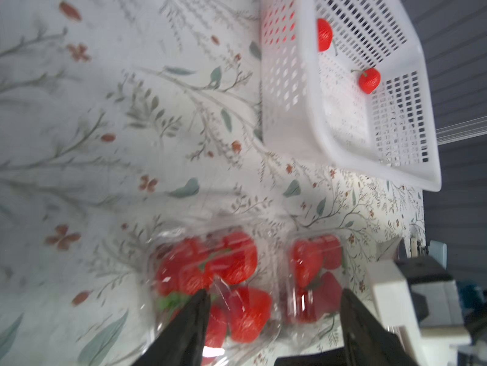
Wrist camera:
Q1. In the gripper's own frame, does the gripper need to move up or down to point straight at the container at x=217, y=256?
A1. down

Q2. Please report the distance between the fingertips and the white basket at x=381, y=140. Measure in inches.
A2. 15.8 in

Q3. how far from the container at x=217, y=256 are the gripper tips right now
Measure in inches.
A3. 2.6 in

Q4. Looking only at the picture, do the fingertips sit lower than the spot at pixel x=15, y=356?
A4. no

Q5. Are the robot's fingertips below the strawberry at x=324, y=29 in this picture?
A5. yes

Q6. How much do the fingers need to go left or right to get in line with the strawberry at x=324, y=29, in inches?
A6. 2.9 in to the right

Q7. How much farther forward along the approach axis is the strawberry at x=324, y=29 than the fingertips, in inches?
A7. 11.2 in

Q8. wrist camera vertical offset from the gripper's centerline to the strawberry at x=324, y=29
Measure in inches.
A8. 5.4 in up

